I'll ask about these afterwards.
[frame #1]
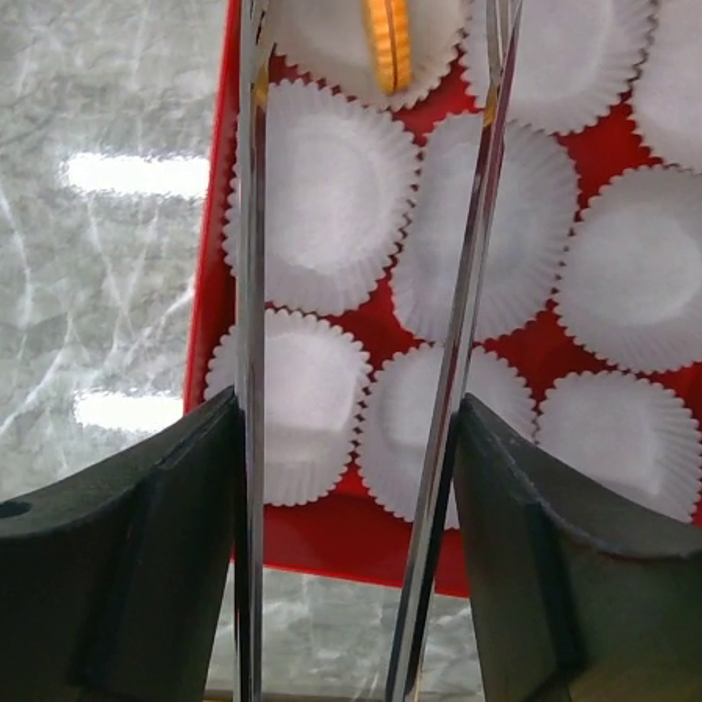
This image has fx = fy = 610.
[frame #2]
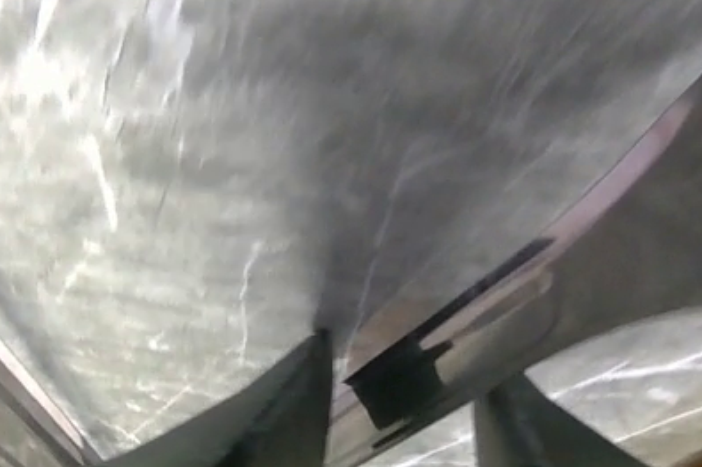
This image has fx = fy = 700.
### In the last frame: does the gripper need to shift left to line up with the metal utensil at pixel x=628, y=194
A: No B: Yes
A

